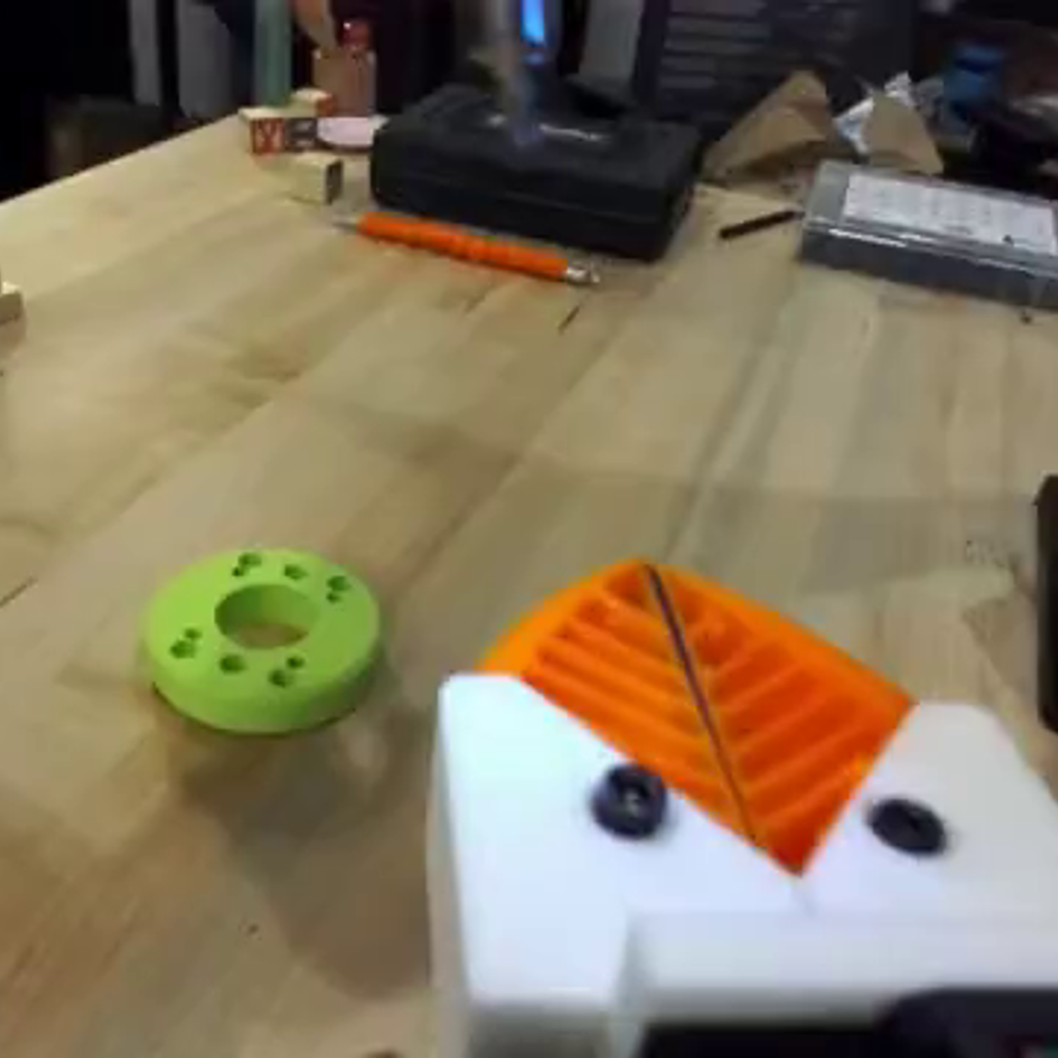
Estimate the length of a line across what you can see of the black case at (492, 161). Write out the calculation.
True size ~ 23.6 cm
Edges: (378, 140), (690, 198)
Size in the image = sqrt((690 - 378)**2 + (198 - 140)**2) = 317 px
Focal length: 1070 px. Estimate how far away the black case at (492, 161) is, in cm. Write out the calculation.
Distance from the camera = focal length * true size / size in the image = 1070 * 23.6 / 317 = 79.7 cm
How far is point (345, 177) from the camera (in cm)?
89.3
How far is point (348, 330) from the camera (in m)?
0.655
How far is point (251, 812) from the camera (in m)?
0.353
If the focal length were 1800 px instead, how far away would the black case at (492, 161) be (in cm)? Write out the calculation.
Distance from the camera = focal length * true size / size in the image = 1800 * 23.6 / 317 = 134.0 cm
